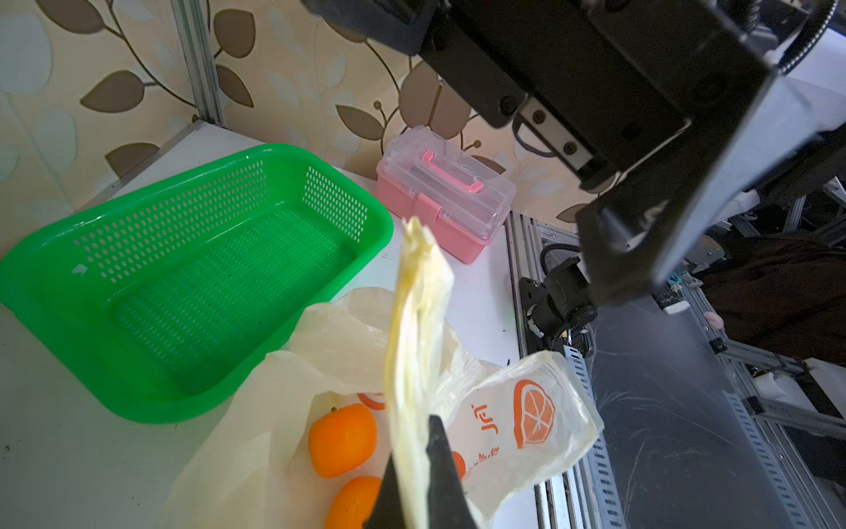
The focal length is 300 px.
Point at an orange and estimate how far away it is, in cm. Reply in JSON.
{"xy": [342, 434], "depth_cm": 29.7}
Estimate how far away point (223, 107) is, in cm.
67.4
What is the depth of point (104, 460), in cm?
29.3
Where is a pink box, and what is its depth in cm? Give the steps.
Location: (436, 184)
Endpoints: (385, 153), (498, 229)
Size in pixels = √((498 - 385)² + (229 - 153)²) = 136 px
Actual size ≈ 25.6 cm
Distance from the camera = focal length · actual size / size in pixels = 300 · 25.6 / 136 = 56.5 cm
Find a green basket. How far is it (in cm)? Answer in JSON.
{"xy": [163, 287], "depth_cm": 40.1}
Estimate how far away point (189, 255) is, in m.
0.436
